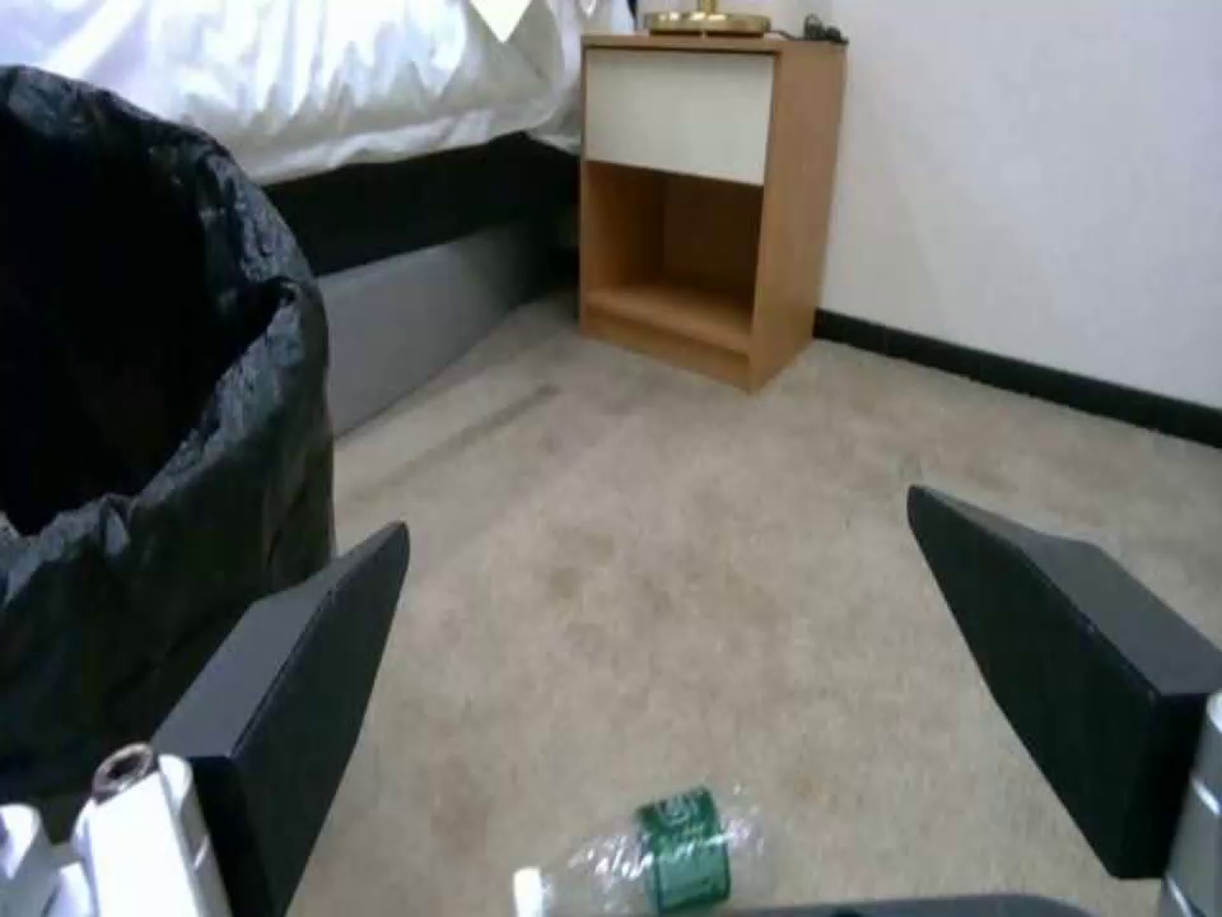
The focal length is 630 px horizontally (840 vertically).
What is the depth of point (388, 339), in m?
1.01
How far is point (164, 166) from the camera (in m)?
0.31
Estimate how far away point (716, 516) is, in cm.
83.0
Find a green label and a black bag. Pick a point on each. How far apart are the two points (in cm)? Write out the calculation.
Green label: at (681, 825), depth ≈ 42.6 cm
Black bag: at (134, 367), depth ≈ 36.1 cm
Gap in the image plane ≈ 39.8 cm
Depth gap = 42.6 − 36.1 = 6.5 cm
Distance = √(gap in the image plane² + depth gap²) = √(39.8² + 6.5²) = 40.3 cm
